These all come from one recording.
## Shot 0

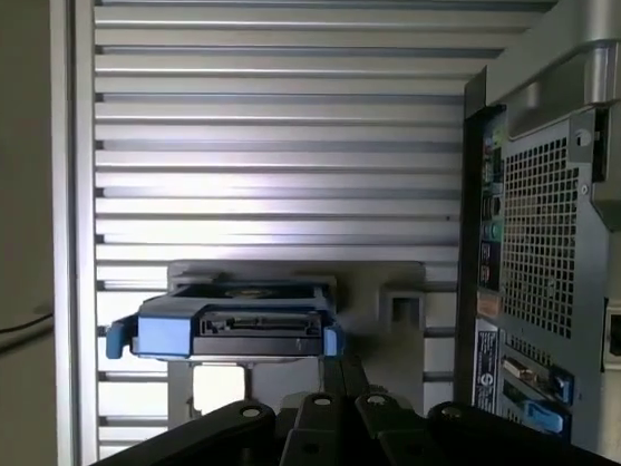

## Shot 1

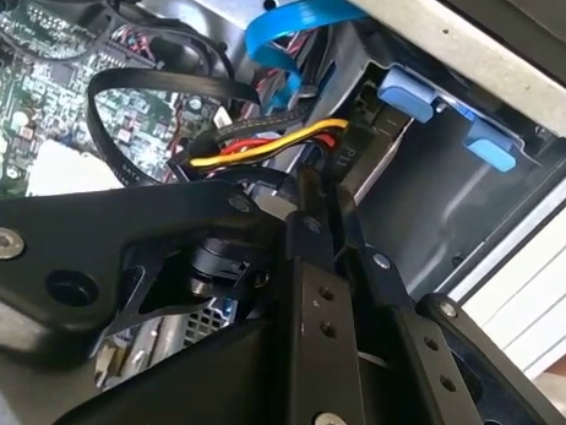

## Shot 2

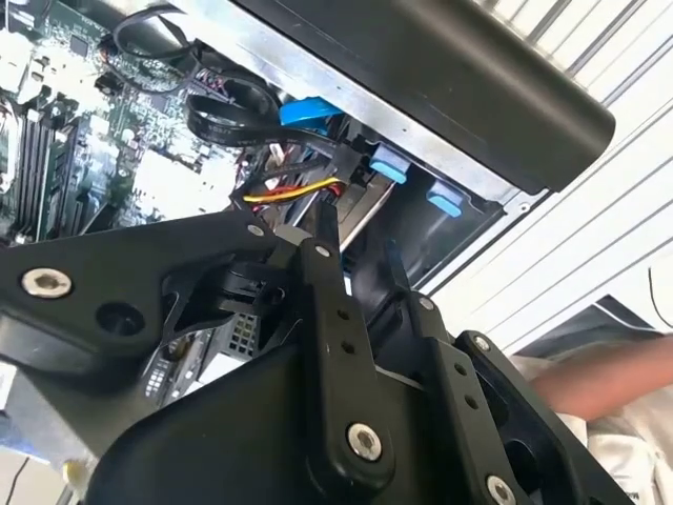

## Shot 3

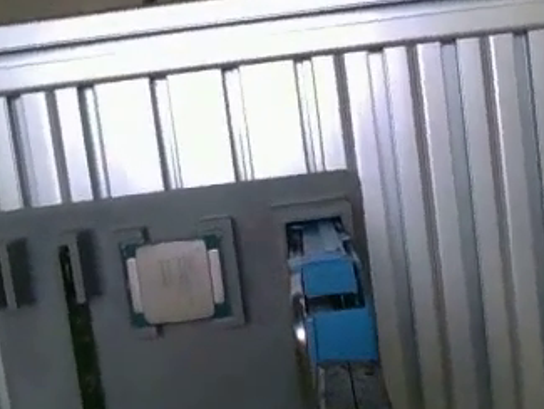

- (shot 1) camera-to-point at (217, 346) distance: 7.8 centimetres.
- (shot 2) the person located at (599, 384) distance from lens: 73.6 centimetres.
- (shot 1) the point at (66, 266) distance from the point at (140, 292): 2.5 centimetres.
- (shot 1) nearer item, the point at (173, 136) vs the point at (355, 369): The point at (355, 369).
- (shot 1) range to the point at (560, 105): 12.6 centimetres.
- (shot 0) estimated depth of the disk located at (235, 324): 22.2 centimetres.
